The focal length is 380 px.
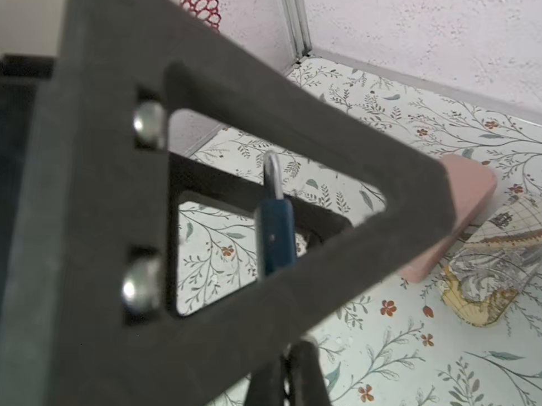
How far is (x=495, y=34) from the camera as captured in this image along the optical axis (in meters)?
0.49

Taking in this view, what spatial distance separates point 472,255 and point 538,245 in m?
0.07

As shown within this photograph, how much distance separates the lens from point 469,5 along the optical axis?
19.40 inches

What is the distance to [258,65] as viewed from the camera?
6.6 centimetres

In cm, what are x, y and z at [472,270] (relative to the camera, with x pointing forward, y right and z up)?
(36.5, 19.6, -6.0)

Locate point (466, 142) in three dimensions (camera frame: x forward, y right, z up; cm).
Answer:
(50.2, 27.3, 8.0)

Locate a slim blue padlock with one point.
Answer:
[275,232]

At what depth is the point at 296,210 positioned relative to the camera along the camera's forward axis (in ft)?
0.42

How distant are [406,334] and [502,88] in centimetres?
39.2

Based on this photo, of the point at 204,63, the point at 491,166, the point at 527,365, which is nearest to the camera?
the point at 204,63

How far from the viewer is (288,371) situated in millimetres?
87

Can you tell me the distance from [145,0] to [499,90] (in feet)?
2.07

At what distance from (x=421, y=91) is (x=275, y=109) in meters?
0.60

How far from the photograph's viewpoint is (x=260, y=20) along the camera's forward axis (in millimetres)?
708

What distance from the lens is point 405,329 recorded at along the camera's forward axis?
0.39 metres

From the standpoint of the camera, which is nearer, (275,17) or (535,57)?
(535,57)

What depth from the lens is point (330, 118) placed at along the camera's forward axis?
0.236 ft

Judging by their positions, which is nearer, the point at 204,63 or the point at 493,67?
the point at 204,63
